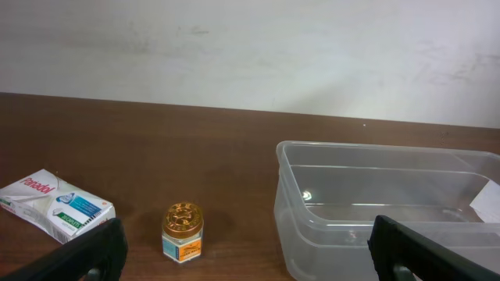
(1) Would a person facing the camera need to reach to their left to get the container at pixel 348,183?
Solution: yes
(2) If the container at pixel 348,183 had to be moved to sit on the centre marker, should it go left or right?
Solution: left
